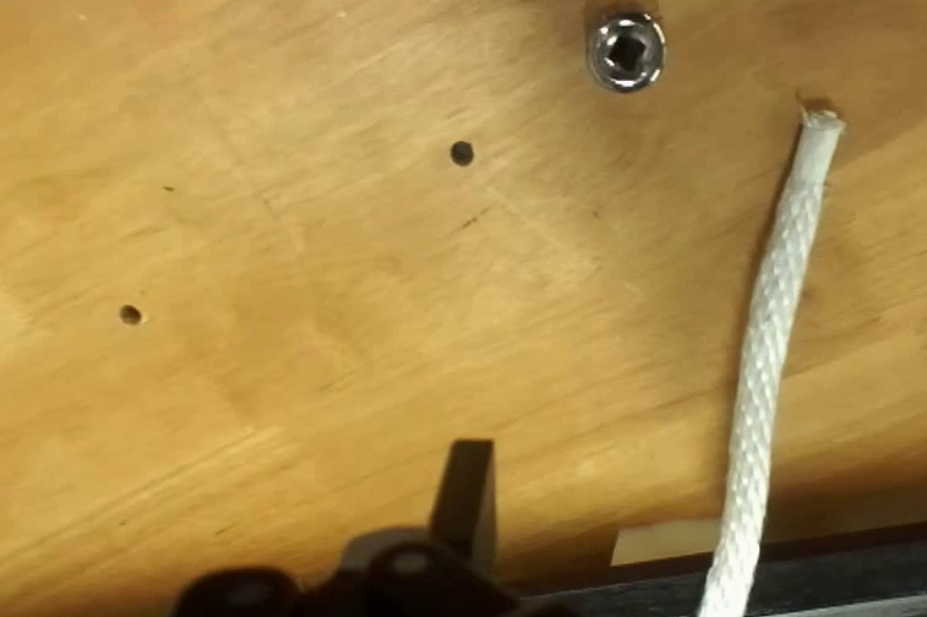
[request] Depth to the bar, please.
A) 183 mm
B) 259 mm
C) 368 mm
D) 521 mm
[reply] C
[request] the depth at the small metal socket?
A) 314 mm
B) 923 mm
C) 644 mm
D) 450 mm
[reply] A
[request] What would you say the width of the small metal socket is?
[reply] 26 mm
